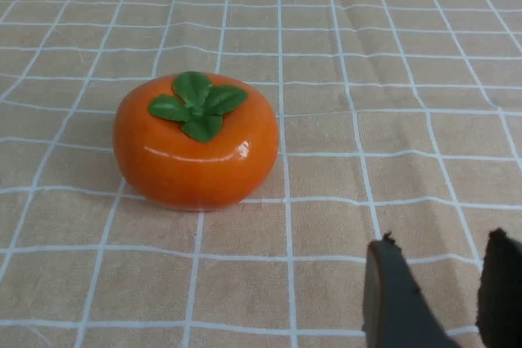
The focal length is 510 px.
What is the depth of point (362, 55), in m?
0.41
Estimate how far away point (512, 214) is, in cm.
28.7
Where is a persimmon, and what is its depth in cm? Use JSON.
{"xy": [196, 152], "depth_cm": 25.4}
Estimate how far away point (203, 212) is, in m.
0.29
